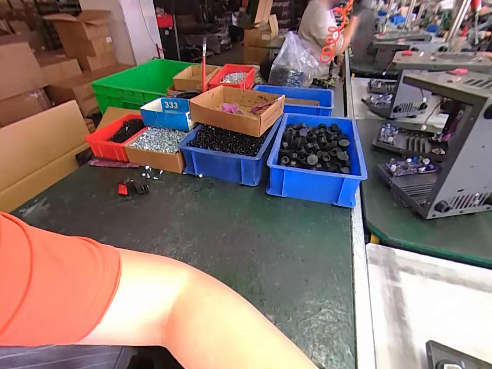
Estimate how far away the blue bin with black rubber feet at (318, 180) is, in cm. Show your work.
Opposite edges: (266, 161), (364, 161)
Physical size ≈ 24.9 cm
Apparent size = 364 - 266 = 98 px
Focal length ≈ 240 px
Distance = focal length * physical size / apparent size = 240 * 24.9 / 98 = 61.0 cm
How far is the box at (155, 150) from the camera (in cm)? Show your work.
Opposite edges: (124, 146), (182, 157)
Physical size ≈ 16.1 cm
Apparent size = sqrt((182 - 124)^2 + (157 - 146)^2) = 59 px
Distance = focal length * physical size / apparent size = 240 * 16.1 / 59 = 65.5 cm
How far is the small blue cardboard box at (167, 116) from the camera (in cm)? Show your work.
Opposite edges: (139, 110), (190, 116)
Physical size ≈ 15.1 cm
Apparent size = sqrt((190 - 139)^2 + (116 - 110)^2) = 51 px
Distance = focal length * physical size / apparent size = 240 * 15.1 / 51 = 71.1 cm
